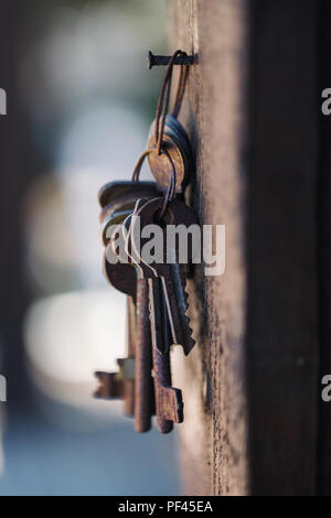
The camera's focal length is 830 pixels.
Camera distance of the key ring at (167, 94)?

32.1cm

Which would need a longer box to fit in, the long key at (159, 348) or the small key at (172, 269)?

The long key

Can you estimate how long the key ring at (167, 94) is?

4.1cm

